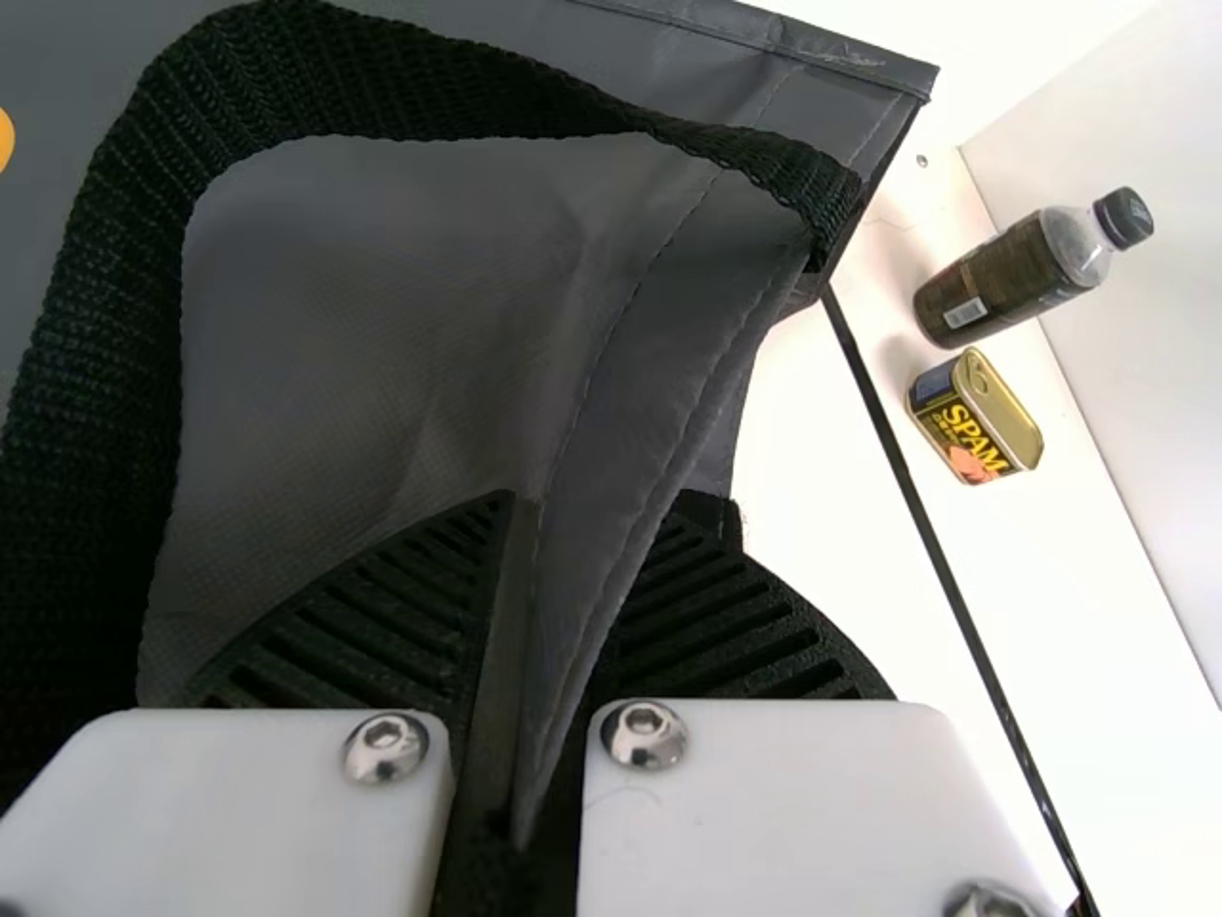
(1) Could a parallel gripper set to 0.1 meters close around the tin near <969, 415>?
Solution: Yes
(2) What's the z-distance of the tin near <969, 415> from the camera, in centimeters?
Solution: 52
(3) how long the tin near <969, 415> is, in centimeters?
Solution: 10
